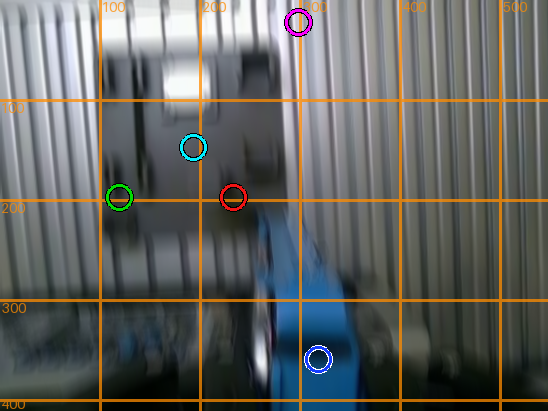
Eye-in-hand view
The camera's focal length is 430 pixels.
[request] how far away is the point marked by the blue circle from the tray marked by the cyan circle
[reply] Roughly 0.39 m
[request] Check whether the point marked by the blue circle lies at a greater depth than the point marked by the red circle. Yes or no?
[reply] No
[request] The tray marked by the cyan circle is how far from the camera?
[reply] Roughly 0.47 m
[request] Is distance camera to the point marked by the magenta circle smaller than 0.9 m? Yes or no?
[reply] Yes
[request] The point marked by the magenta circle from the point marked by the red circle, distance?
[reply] Roughly 0.21 m
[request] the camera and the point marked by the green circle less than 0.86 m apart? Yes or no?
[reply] Yes
